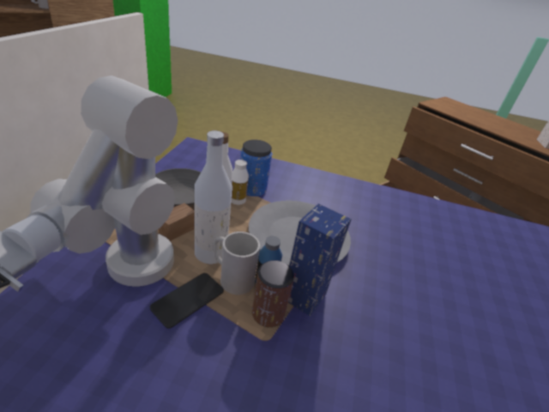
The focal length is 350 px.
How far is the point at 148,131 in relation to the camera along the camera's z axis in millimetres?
555

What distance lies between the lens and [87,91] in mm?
554

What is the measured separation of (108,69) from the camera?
101.3 centimetres

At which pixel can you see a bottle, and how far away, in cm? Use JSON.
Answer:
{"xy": [212, 202], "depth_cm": 69.4}

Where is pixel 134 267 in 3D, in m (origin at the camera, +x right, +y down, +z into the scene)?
(-0.288, 0.126, 0.710)

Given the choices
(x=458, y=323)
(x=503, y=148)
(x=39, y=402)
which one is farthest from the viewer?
(x=503, y=148)

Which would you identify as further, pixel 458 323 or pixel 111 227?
pixel 458 323

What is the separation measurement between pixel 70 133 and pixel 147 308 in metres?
0.56

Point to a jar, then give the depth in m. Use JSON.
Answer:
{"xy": [256, 166], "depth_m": 0.966}

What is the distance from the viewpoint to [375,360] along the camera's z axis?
0.66 m

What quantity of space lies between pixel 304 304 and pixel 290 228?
0.26m

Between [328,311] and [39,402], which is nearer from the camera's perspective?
[39,402]

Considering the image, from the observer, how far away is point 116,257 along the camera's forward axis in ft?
2.38

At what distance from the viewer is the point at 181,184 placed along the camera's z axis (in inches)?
40.20

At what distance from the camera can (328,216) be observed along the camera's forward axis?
0.64 metres

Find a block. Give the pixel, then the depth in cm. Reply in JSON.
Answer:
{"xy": [178, 222], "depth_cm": 82.7}

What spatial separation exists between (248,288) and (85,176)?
0.38 m

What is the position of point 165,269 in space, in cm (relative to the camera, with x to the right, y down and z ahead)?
(-23.1, 13.3, 73.3)

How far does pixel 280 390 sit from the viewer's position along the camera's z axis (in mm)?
590

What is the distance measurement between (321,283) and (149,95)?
44.2cm
